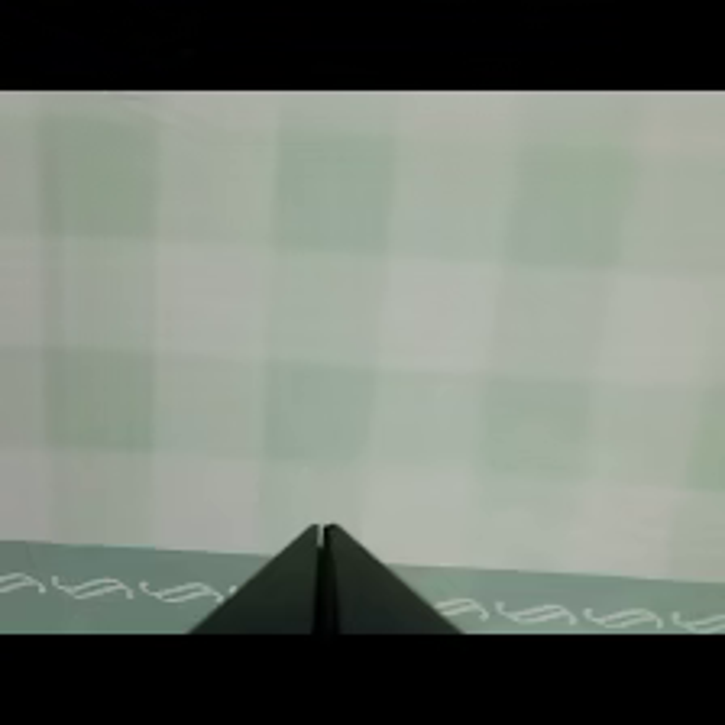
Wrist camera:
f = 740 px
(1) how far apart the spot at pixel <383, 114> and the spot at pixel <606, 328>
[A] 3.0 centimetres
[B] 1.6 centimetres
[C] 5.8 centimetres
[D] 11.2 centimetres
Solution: D
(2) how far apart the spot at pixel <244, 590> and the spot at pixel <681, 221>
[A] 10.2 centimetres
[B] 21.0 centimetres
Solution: B
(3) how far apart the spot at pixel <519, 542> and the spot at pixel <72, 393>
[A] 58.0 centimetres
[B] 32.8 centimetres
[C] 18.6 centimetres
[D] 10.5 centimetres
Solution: C
